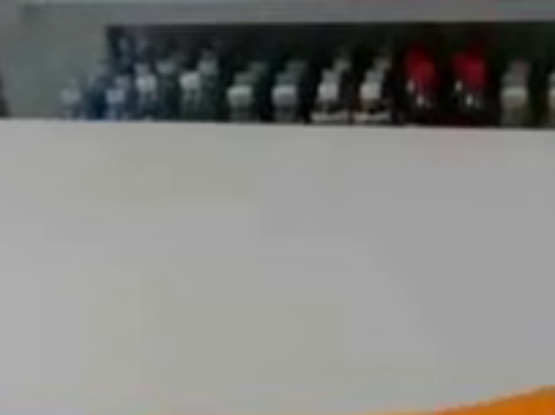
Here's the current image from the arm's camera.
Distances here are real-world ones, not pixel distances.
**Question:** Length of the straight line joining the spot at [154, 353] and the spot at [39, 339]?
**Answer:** 6.2cm.

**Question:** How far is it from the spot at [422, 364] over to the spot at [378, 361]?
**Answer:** 2.0cm.

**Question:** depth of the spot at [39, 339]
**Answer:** 45.1cm.

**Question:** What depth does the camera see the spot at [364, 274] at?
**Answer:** 47.5cm.

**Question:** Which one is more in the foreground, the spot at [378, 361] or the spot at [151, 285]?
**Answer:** The spot at [378, 361].

